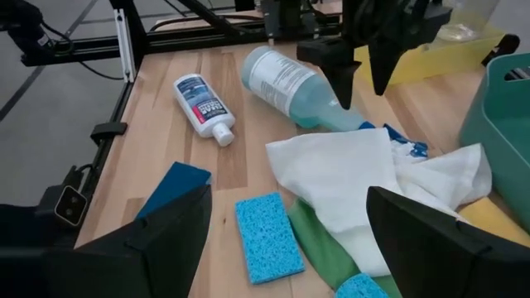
Prompt: Which is positioned farther from the gripper's fingertips, the light-blue sponge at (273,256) or the bottle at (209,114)?
Options: the light-blue sponge | the bottle
Response: the bottle

Prompt: Which vertical direction in the frame gets the bottle over to the green cloth at (328,257)?
Options: down | up
Response: down

Prompt: How should the gripper move sideways to line up with the green cloth at (328,257): to the left or to the right?
Options: right | left
Response: right

